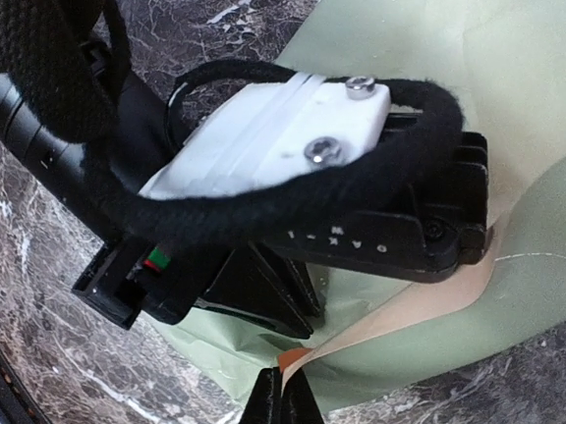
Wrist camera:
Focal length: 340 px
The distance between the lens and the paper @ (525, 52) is 160 mm.
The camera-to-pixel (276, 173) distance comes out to 62 mm.
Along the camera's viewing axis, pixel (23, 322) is 188 mm out.
